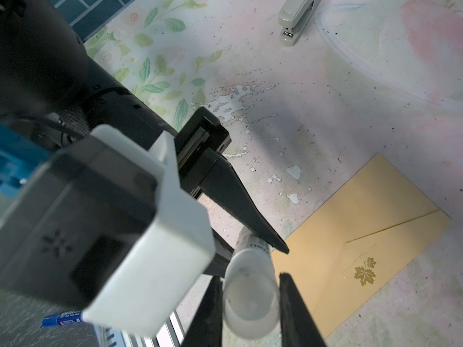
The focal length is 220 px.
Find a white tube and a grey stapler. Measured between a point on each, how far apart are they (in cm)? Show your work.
White tube: pixel (250, 285), depth ≈ 8.9 cm
Grey stapler: pixel (298, 8), depth ≈ 32.6 cm
Difference across the image ≈ 26.8 cm
Depth difference = 32.6 - 8.9 = 23.7 cm
Total distance = √(difference across the image² + depth difference²) = √(26.8² + 23.7²) = 35.8 cm
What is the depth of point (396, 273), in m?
0.268
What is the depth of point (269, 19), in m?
0.387
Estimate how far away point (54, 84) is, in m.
0.107
